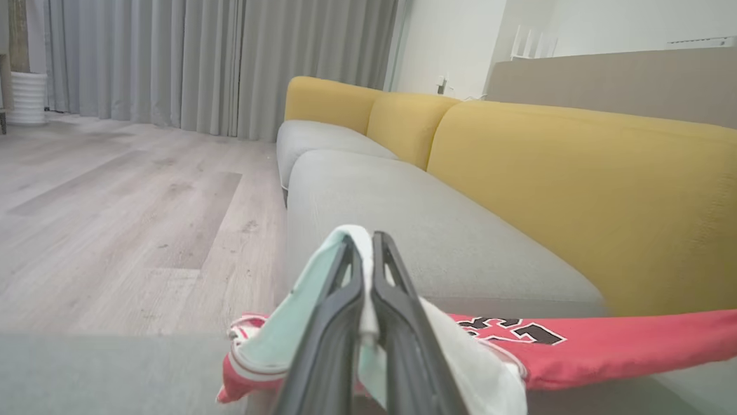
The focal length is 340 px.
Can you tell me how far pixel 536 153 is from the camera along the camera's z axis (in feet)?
3.095

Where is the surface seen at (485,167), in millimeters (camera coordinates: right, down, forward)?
(396, -135, 1167)

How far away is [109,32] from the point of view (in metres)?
2.898

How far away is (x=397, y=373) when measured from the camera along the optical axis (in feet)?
0.214

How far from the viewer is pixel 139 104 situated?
3.101 metres

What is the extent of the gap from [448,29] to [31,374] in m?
2.510

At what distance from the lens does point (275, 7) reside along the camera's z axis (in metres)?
3.109

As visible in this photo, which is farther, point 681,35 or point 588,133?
point 681,35

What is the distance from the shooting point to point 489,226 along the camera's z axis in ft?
2.608

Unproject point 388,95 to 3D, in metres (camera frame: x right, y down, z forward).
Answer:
(0.139, -0.795, 2.460)

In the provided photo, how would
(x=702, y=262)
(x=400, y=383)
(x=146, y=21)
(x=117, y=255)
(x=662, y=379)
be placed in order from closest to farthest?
1. (x=400, y=383)
2. (x=662, y=379)
3. (x=702, y=262)
4. (x=117, y=255)
5. (x=146, y=21)

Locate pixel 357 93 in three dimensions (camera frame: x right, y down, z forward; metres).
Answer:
(-0.082, -0.880, 2.655)

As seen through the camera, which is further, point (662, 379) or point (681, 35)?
point (681, 35)

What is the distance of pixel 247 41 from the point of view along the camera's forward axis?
10.304 ft

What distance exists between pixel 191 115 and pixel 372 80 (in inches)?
70.72

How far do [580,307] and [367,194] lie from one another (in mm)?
499

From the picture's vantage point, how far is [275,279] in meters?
1.070

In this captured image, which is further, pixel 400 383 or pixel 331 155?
pixel 331 155

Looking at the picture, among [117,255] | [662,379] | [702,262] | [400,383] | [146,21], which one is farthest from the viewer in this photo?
[146,21]

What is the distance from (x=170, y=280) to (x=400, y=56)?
9.157 feet

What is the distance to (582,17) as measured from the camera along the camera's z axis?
1548 millimetres

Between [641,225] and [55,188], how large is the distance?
2019 millimetres

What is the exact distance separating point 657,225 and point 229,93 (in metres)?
3.402
